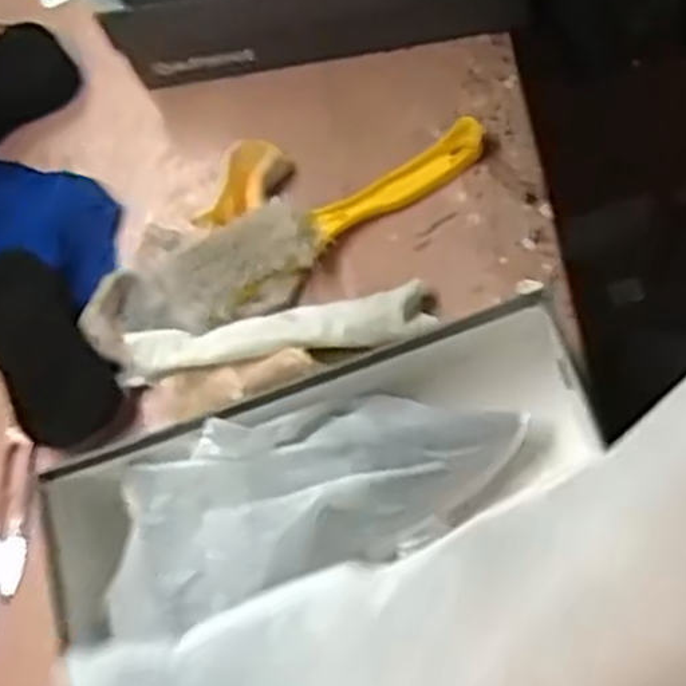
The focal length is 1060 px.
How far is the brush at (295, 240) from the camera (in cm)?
70.0
